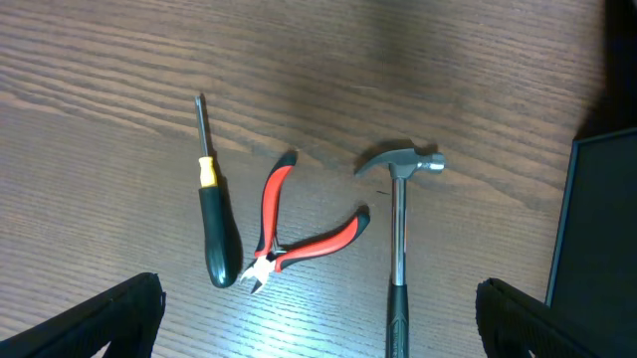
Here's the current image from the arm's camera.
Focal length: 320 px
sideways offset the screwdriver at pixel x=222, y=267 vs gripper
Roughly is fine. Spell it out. Seven centimetres to the left
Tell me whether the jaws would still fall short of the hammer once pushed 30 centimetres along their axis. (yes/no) No
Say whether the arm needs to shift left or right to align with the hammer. Right
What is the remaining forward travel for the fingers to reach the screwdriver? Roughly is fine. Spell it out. Eleven centimetres
